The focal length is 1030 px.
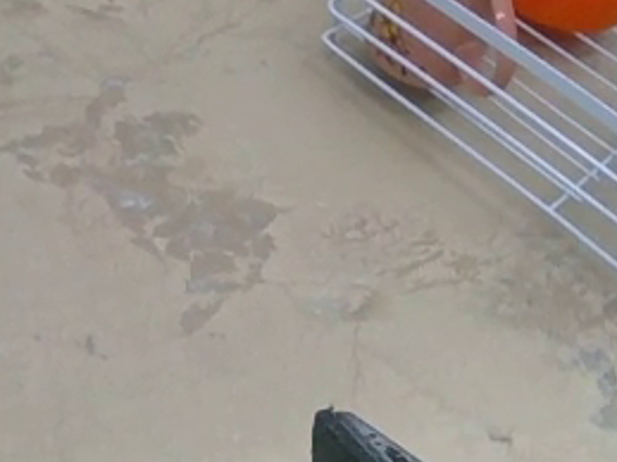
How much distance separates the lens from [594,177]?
0.74 meters

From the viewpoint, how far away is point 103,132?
644 millimetres

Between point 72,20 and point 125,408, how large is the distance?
0.31 metres

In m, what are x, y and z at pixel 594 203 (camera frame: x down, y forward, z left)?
(-0.017, 0.708, -0.178)

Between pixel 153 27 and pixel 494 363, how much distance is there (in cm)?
32.4

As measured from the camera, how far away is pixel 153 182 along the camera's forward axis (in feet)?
2.07

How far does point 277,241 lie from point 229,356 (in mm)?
91

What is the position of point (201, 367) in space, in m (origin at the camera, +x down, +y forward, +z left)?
(0.074, 0.556, 0.060)

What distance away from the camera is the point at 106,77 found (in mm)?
677

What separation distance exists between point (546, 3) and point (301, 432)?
1.314ft

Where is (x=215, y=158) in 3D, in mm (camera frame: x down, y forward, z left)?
(-46, 658, 62)

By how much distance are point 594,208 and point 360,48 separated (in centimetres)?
19.1

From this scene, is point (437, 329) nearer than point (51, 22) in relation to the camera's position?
Yes

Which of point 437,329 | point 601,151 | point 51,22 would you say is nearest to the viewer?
point 437,329

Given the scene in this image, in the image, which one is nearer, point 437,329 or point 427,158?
point 437,329

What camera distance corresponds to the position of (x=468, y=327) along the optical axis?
0.63 m

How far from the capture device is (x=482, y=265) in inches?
26.13

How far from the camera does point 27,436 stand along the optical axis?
49.9cm

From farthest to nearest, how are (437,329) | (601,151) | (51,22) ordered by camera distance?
(601,151) > (51,22) > (437,329)

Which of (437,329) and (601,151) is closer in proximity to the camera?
(437,329)

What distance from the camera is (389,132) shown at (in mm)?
718

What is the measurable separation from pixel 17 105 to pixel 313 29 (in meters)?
0.24

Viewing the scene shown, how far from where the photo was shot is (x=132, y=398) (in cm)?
53.0
